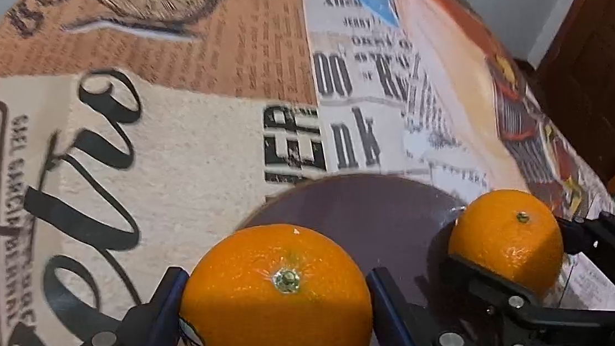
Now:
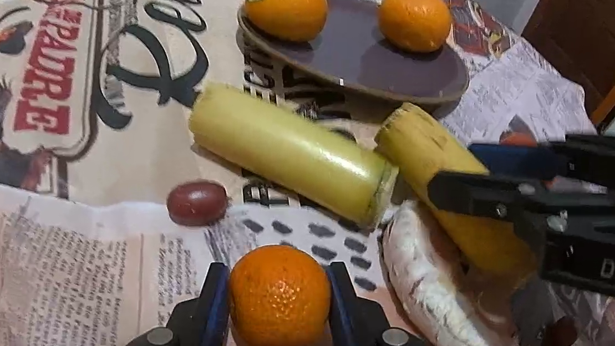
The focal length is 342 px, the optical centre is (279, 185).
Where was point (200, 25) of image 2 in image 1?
hidden
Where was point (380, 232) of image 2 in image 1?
out of view
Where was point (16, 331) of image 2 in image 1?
out of view
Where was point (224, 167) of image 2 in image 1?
out of view
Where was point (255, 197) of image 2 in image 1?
out of view
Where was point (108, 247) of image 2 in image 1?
out of view
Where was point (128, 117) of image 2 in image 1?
out of view
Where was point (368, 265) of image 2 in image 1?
out of view
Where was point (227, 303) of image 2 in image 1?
on the gripper
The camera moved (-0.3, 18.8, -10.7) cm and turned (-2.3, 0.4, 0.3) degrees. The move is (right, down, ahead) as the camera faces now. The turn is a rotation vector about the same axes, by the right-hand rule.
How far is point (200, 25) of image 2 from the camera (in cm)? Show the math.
In image 1: hidden, so can't triangulate
Depth by eye ≈ 24.6 cm
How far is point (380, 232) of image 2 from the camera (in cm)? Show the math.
In image 1: out of view, so can't triangulate
Depth by eye ≈ 16.7 cm
